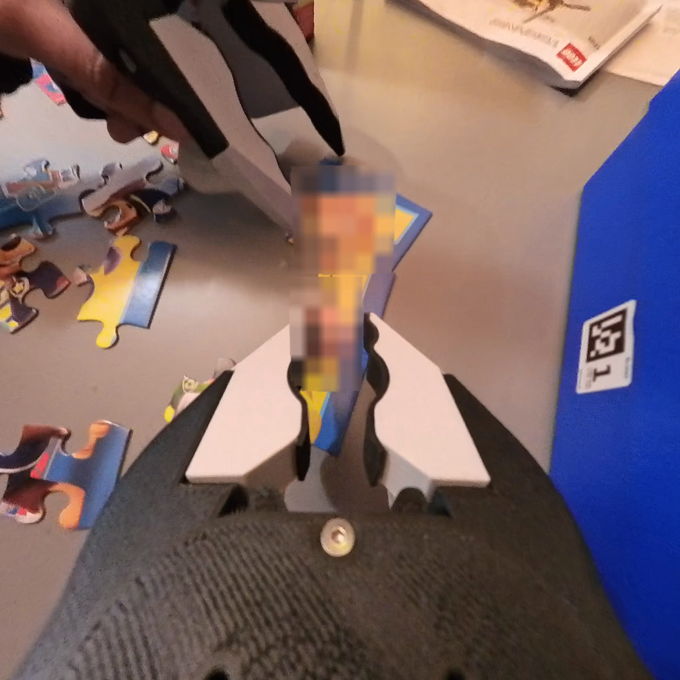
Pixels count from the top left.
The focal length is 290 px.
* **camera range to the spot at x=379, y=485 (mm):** 147
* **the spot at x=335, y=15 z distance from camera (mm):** 255
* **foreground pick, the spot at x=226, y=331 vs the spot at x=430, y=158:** spot at x=226, y=331
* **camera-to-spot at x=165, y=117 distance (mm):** 136
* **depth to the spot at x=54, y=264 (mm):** 184
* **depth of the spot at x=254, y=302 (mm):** 176
